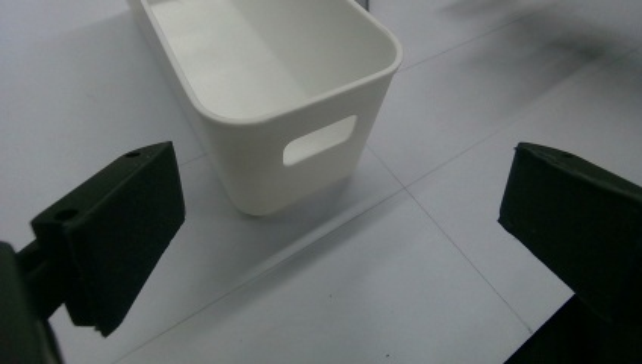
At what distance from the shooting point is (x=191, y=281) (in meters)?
0.18

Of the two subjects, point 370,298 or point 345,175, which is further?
point 345,175

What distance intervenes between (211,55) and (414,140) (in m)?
0.18

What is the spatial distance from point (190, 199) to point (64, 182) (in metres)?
0.08

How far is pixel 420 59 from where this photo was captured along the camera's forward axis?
0.964ft

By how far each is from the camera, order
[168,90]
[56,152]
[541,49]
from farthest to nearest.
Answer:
1. [541,49]
2. [168,90]
3. [56,152]

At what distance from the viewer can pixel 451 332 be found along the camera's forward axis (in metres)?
0.17

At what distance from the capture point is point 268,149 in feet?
0.46

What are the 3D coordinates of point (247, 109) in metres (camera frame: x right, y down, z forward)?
(-0.054, -0.053, 0.245)

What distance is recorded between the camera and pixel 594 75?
0.985ft

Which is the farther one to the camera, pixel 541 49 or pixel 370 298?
pixel 541 49

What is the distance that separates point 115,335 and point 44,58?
0.23 meters

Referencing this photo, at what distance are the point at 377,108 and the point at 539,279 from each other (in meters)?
0.14

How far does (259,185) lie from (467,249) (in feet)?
0.43

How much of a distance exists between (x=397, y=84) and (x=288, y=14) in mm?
105

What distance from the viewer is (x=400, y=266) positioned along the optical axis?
0.19m

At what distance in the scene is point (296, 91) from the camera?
258 mm

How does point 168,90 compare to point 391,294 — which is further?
point 168,90

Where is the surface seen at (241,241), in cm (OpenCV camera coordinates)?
(-4.5, 3.5, 19.1)

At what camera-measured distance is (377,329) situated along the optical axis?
0.560 ft

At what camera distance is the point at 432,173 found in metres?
0.23

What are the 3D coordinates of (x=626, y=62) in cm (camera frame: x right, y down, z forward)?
(29.4, -11.4, 31.3)

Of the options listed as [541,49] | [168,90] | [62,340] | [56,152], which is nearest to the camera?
[62,340]
